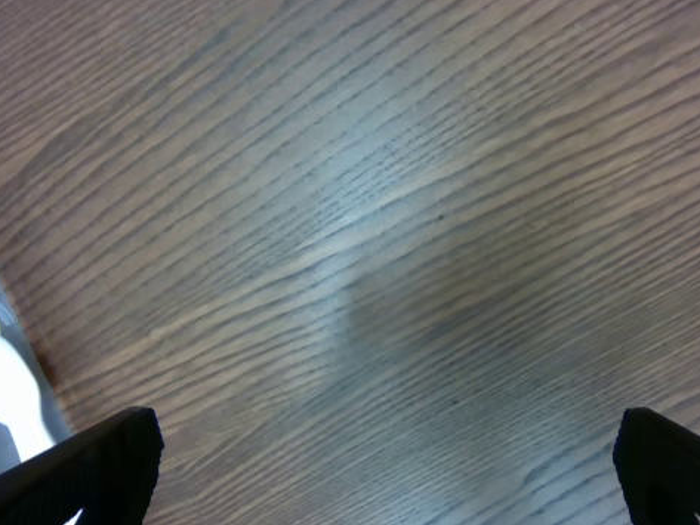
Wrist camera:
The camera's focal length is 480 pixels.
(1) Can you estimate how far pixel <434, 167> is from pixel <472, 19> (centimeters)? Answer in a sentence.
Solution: That's roughly 7.7cm.
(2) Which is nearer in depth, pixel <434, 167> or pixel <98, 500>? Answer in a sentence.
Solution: Pixel <98, 500> is nearer the lens.
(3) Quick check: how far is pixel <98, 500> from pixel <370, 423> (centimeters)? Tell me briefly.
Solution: About 19.2cm apart.
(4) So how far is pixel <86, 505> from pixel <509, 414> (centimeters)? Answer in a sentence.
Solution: It's about 21.7cm.
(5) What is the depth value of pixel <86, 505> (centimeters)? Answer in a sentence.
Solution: I'd say 7.9cm.
